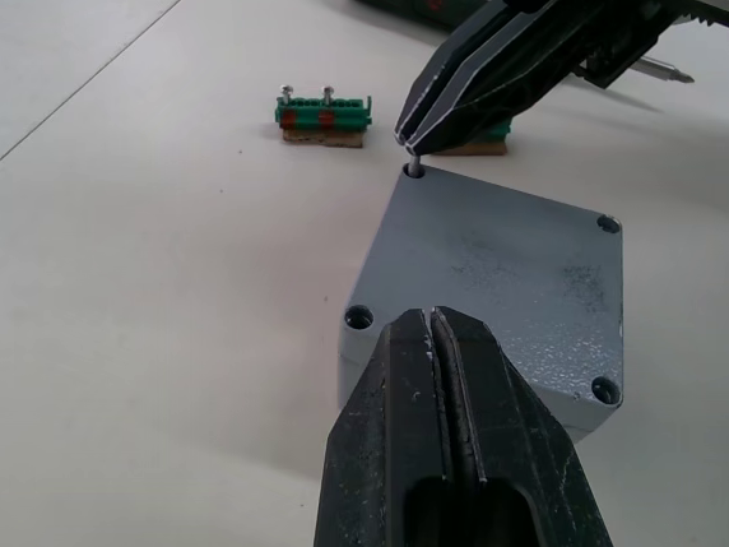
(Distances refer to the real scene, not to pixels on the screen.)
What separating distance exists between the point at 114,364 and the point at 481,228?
0.129 m

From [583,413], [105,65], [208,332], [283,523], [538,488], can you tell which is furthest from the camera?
[105,65]

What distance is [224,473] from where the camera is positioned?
5.93 inches

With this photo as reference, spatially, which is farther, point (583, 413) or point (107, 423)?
point (107, 423)

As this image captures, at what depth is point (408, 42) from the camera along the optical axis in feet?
1.015

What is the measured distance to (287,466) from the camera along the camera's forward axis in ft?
0.502

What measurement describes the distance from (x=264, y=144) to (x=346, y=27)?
4.72 inches

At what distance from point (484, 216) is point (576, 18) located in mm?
63

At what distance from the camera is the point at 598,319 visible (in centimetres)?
13.0

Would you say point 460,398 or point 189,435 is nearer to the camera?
point 460,398

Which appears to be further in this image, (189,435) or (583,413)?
(189,435)

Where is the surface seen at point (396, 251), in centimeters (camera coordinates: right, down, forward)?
(0.9, -0.6, 14.0)

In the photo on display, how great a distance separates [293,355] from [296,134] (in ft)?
0.401

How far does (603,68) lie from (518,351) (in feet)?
0.332

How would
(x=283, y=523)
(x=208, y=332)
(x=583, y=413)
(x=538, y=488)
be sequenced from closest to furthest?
1. (x=538, y=488)
2. (x=583, y=413)
3. (x=283, y=523)
4. (x=208, y=332)

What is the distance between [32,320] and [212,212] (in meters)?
0.077

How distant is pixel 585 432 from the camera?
4.90 inches

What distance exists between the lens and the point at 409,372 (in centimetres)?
7.0

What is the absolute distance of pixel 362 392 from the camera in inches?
2.81

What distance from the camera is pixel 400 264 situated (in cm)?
13.7

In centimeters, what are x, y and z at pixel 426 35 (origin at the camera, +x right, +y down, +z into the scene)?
(3.9, -15.1, 31.7)

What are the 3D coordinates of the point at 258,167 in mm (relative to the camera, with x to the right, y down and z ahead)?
(-49, -49, 235)

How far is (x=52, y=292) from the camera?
0.185 meters
